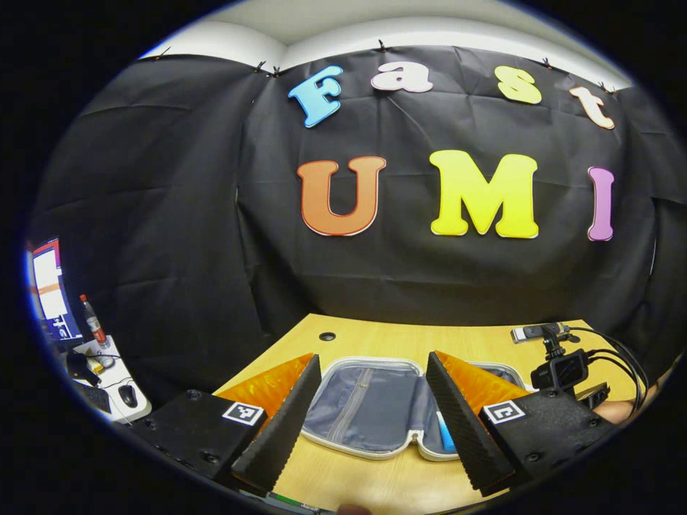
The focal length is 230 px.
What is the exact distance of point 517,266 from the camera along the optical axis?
0.525 meters

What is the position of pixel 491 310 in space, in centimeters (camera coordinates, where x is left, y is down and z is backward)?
(-47.2, 19.5, -59.9)

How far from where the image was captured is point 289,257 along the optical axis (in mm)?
792

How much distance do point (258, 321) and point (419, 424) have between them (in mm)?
744

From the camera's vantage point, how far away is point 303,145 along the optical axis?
73.4 centimetres

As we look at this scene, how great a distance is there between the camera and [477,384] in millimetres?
83

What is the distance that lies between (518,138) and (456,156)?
240 millimetres

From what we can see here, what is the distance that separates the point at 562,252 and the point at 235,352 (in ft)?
4.025

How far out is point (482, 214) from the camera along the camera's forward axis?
54.5 cm

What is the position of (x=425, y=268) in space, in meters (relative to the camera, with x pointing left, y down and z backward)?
(-0.244, 0.038, -0.644)

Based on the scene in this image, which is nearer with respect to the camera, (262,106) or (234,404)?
(234,404)

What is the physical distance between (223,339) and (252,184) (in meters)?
0.656

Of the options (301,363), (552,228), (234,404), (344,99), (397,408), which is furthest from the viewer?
(344,99)

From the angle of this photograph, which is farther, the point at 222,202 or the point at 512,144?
the point at 222,202

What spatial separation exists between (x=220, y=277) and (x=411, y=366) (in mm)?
686

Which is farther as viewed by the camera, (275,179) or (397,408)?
(275,179)

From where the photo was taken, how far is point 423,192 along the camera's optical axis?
60.6 centimetres

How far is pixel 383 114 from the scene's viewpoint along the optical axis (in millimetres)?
615

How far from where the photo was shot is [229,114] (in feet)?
2.082

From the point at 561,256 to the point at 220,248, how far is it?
1135 mm

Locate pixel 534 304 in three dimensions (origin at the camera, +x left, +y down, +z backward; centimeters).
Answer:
(-61.9, 17.8, -53.4)

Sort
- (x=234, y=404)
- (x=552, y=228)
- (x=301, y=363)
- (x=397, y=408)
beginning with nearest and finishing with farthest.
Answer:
(x=234, y=404), (x=301, y=363), (x=397, y=408), (x=552, y=228)

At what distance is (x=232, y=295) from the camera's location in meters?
0.762
